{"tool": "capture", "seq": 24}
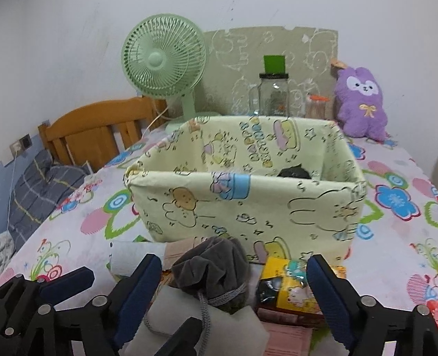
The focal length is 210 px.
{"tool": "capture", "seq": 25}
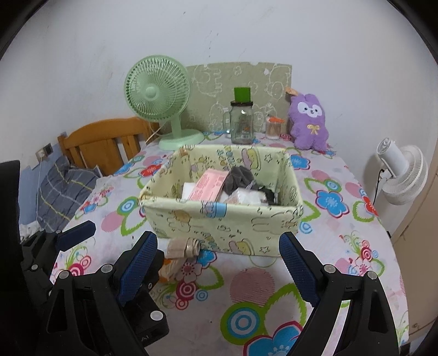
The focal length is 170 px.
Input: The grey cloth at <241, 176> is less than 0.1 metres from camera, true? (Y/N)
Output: N
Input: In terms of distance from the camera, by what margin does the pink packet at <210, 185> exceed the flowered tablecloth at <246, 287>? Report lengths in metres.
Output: 0.075
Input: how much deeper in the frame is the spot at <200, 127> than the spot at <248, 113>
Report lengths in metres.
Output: 0.203
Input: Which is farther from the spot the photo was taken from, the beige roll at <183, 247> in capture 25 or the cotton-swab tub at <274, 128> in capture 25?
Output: cotton-swab tub
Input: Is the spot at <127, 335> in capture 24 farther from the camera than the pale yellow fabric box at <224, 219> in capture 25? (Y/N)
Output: N
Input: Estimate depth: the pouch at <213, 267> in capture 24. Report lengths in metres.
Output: 0.136
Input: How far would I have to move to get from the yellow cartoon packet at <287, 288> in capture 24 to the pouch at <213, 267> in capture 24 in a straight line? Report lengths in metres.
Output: 0.061
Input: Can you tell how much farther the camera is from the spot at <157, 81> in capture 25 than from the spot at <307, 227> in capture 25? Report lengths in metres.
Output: 0.124
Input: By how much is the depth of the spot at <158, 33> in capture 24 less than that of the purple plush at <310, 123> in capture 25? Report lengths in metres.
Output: 0.076
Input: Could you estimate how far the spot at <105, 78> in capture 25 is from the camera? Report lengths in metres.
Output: 0.579
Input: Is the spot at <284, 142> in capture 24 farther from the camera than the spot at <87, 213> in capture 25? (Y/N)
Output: N
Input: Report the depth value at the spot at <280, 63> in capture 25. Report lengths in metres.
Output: 0.461
